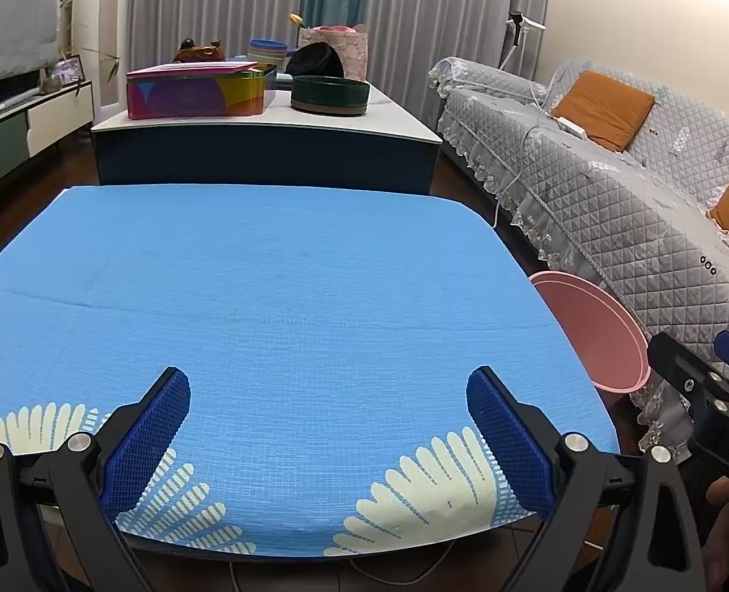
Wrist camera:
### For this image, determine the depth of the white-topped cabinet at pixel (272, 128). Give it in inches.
18.2 in

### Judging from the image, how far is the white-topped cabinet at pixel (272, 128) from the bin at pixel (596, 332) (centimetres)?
63.7 cm

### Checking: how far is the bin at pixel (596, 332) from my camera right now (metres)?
0.521 m

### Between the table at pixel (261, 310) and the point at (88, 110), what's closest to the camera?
the table at pixel (261, 310)

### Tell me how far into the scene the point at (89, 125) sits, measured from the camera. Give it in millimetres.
1304 mm

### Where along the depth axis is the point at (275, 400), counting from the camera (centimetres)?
24.4 cm

